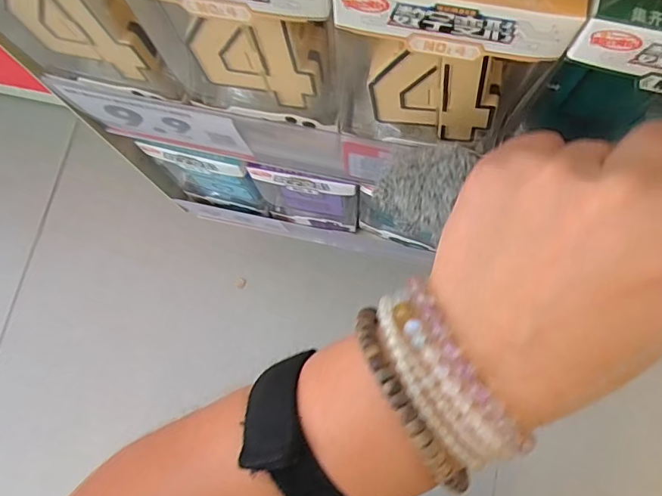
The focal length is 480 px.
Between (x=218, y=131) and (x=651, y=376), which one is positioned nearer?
(x=218, y=131)

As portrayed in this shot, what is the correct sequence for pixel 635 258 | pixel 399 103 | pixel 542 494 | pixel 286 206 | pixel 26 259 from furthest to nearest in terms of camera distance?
pixel 26 259
pixel 542 494
pixel 286 206
pixel 399 103
pixel 635 258

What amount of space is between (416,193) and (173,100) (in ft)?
0.454

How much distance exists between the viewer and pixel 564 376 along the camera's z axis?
0.130m

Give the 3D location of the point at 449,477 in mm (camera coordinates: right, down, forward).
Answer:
(36, 69, 140)

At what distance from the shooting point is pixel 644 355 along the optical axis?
12.2cm

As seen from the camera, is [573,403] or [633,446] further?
[633,446]

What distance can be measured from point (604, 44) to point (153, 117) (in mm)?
217

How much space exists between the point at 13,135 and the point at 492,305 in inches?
32.15

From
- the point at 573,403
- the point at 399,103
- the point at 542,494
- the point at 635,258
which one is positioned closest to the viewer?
the point at 635,258

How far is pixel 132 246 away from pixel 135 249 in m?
0.010

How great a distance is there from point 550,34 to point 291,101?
0.122 m

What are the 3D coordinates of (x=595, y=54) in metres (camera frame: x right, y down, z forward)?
(0.084, -0.061, 0.153)

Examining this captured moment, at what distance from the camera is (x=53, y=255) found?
0.655 metres

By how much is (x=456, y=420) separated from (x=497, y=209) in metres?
0.063

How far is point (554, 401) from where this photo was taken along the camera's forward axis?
0.134 meters

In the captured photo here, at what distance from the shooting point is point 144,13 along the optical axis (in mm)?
192

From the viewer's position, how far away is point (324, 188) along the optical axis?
0.336 meters

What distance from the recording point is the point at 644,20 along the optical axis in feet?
0.457

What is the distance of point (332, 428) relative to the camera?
151 millimetres

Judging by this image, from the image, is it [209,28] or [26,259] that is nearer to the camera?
[209,28]

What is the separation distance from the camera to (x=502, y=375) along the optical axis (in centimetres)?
13.5

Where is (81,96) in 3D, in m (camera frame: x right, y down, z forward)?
(-0.133, -0.080, 0.266)
